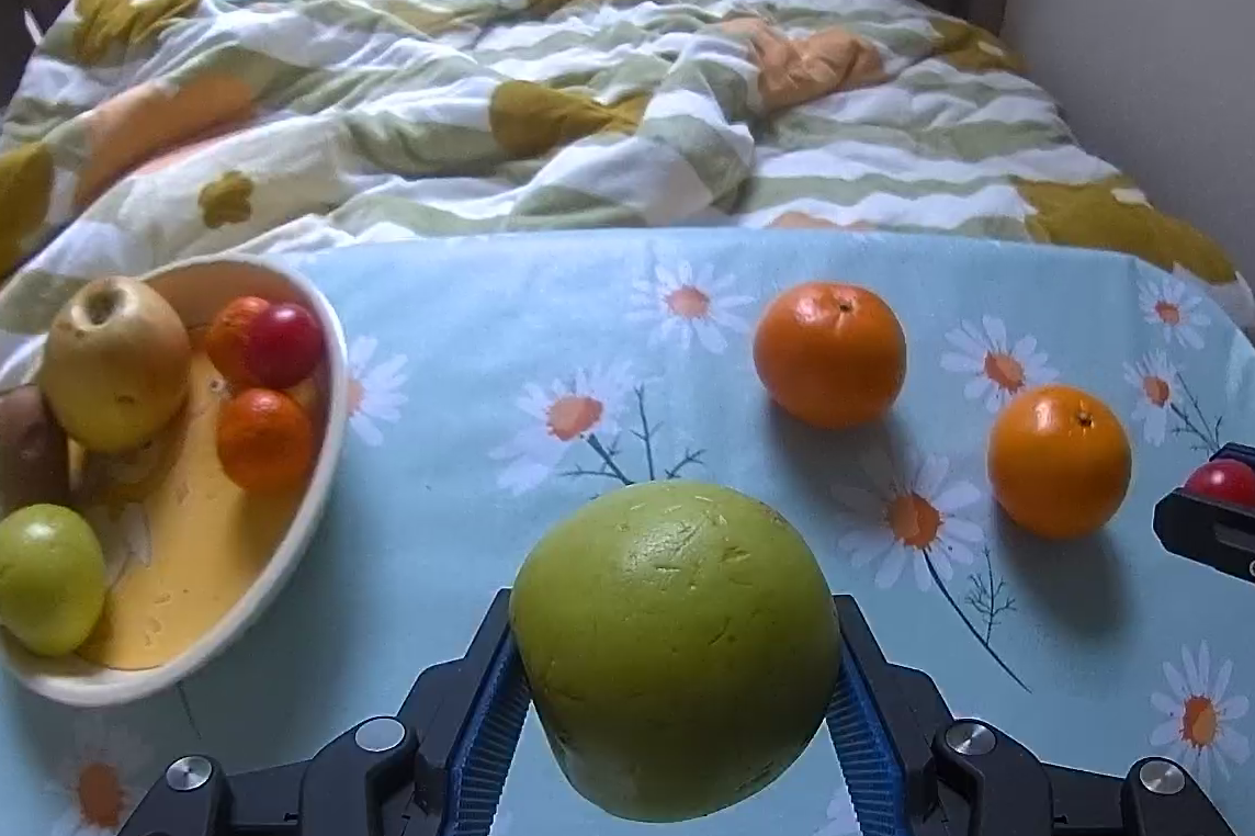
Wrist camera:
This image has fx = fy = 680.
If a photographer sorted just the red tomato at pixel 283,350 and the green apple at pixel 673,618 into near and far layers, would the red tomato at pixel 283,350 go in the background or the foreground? The background
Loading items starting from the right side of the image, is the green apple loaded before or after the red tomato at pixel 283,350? Before
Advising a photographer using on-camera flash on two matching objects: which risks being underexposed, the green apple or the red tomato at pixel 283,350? The red tomato
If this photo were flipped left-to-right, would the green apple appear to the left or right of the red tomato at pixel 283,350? Left
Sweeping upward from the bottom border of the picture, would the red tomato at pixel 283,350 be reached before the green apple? No
